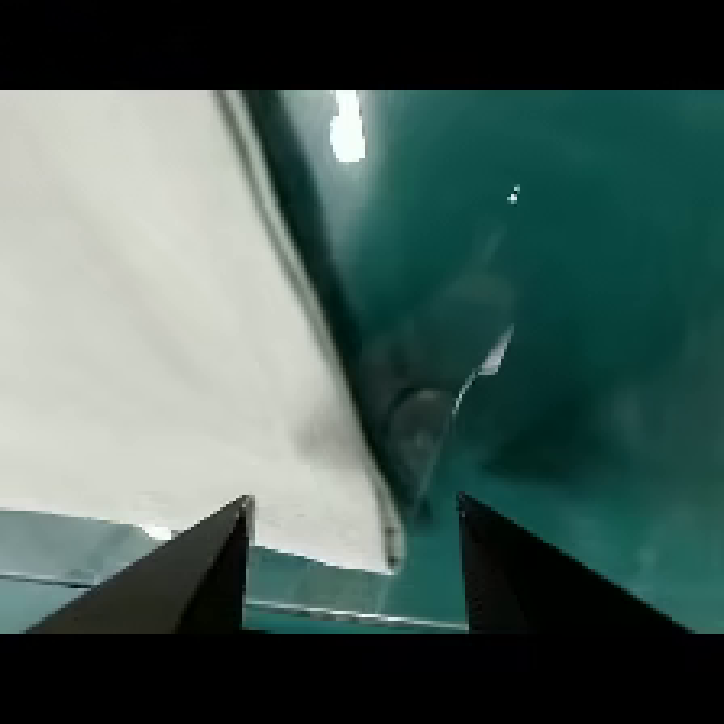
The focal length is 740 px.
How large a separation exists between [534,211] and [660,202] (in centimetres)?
1.7

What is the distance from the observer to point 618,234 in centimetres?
11.3

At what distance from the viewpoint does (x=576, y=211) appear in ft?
0.367

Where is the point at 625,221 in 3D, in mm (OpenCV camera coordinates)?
(47, -27, 111)

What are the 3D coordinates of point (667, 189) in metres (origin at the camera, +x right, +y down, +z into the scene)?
(0.050, -0.030, 0.106)

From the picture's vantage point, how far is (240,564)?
0.514 feet

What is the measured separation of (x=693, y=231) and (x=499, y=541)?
0.062m

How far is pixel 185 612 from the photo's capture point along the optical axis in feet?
0.394

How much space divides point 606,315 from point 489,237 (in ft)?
0.080

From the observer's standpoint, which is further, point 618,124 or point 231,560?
point 231,560

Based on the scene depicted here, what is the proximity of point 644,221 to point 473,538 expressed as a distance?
6.7 centimetres

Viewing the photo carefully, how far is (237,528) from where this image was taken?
0.152m

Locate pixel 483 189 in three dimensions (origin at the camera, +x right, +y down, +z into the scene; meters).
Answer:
(0.026, -0.033, 0.113)

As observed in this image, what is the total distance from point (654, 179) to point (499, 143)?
2.2cm

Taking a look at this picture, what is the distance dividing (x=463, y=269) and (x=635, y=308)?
0.028 metres

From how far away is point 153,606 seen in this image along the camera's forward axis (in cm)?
11.3

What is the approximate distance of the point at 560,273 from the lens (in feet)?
0.395

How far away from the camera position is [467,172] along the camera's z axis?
0.112 m

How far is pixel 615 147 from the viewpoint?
0.104 metres
